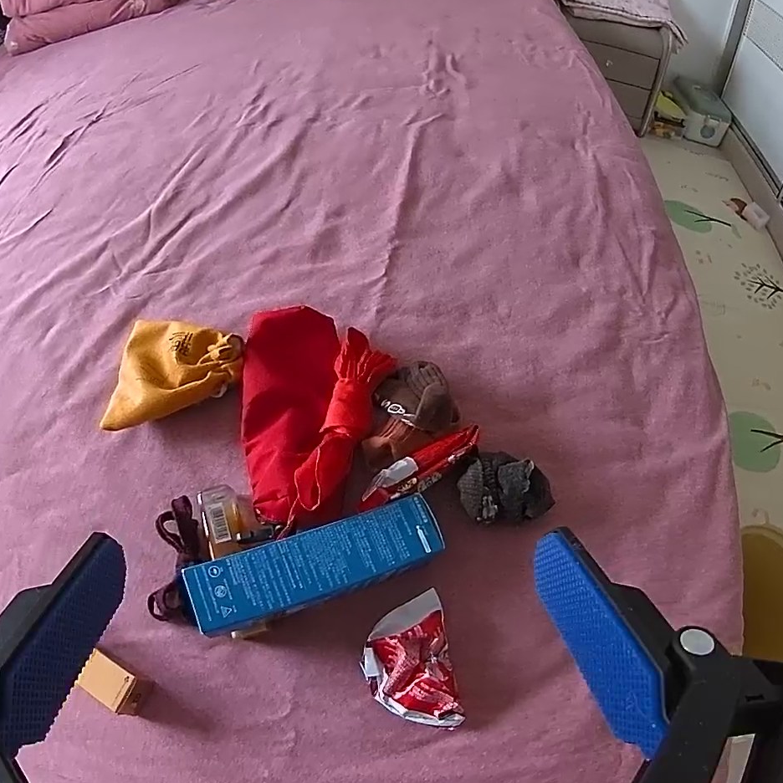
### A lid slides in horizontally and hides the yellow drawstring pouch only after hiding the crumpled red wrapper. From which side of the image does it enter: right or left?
Right.

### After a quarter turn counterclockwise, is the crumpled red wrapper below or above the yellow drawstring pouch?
Above.

